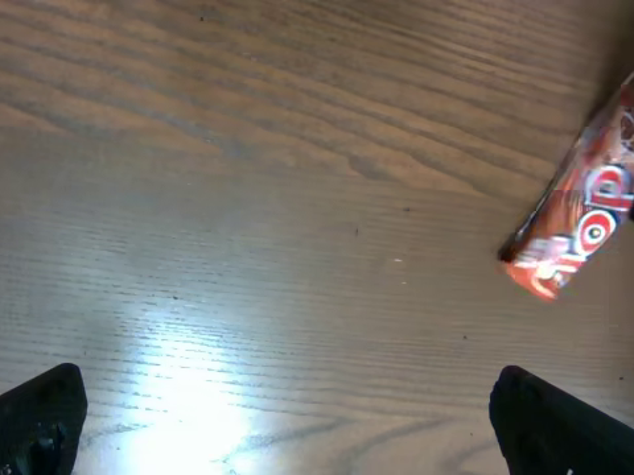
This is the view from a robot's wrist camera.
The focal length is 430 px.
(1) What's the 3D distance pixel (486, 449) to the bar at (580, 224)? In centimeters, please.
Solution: approx. 19.8 cm
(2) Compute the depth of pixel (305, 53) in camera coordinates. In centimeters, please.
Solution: approx. 25.3 cm
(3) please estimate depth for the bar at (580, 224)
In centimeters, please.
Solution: approx. 32.1 cm
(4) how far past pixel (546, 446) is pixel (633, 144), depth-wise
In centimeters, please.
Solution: approx. 24.8 cm
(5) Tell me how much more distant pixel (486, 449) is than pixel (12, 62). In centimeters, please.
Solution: approx. 15.3 cm
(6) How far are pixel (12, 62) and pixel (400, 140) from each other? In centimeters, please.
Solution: approx. 22.7 cm
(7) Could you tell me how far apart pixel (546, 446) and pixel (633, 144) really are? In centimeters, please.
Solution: approx. 32.9 cm
